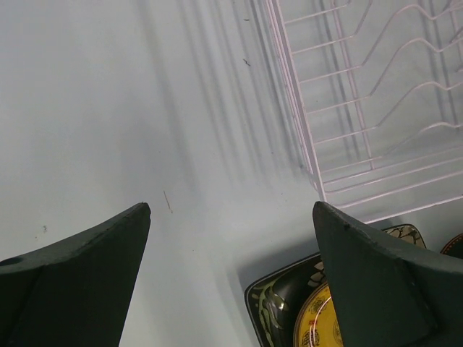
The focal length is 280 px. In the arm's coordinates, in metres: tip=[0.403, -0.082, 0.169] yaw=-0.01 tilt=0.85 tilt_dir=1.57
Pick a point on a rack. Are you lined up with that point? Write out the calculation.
Rack: at (375, 100)
Where the gripper would land, going straight down: (233, 187)
Offset right in the picture ≈ 0.152 m
Offset up in the picture ≈ 0.093 m
Picture right, in the arm's axes = (cos(yaw), sin(yaw)) = (cos(-0.01), sin(-0.01)) = (1.000, -0.010)
Picture up, in the arm's axes = (-sin(yaw), cos(yaw)) = (0.010, 1.000)
Move = offset right × picture right + offset up × picture up = 0.152 × (1.000, -0.010) + 0.093 × (0.010, 1.000) = (0.153, 0.091) m
Goal = tip + move = (0.403, -0.082) + (0.153, 0.091) = (0.556, 0.009) m
Distance to move = √(0.153² + 0.091²) = 0.178 m
Lined up (within 0.02 m)? 0.178 ≥ 0.02, so no
